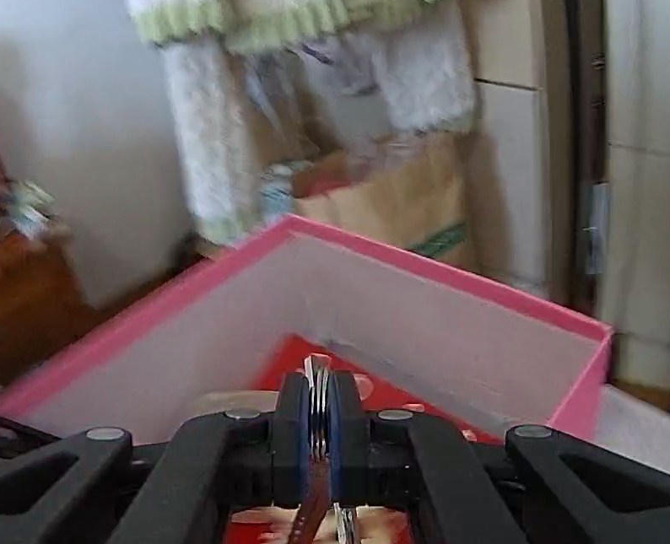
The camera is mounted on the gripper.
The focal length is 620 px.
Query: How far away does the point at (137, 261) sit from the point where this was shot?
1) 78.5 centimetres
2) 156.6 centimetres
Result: 2)
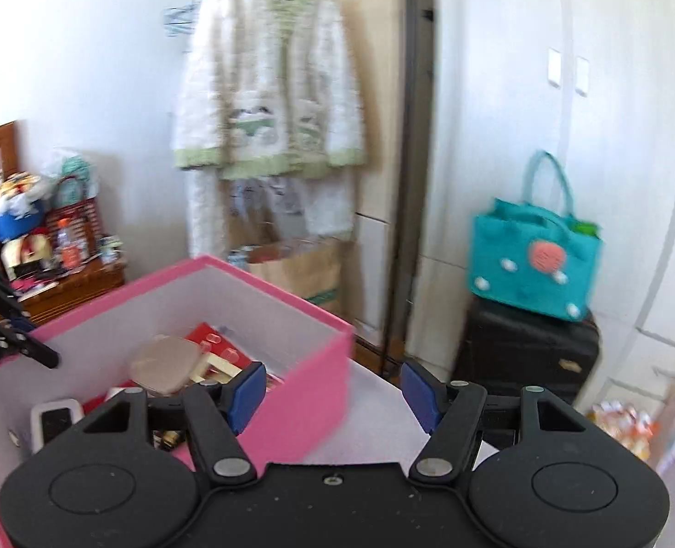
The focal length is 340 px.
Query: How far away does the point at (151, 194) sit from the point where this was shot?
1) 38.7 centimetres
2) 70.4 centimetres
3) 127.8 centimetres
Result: 3)
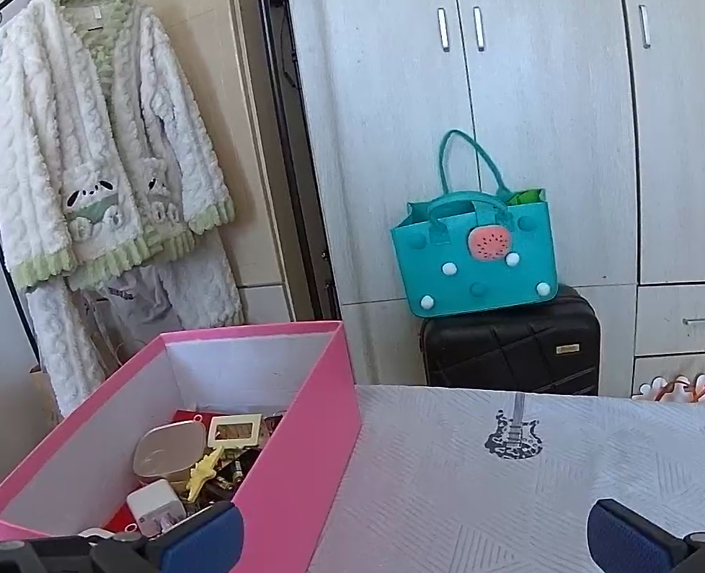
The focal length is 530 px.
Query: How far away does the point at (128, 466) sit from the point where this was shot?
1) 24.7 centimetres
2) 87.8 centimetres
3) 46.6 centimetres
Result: 3)
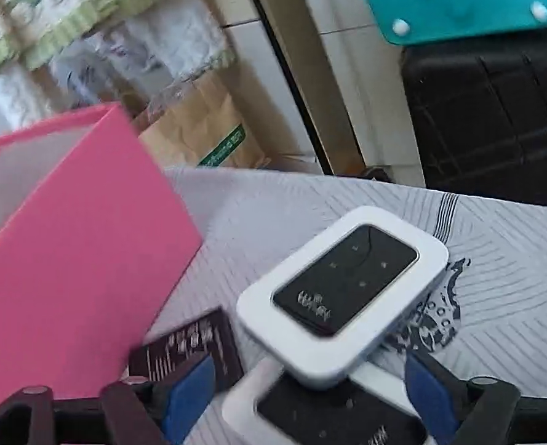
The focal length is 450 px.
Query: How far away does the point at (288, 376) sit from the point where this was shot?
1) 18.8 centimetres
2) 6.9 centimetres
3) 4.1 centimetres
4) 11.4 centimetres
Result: 1)
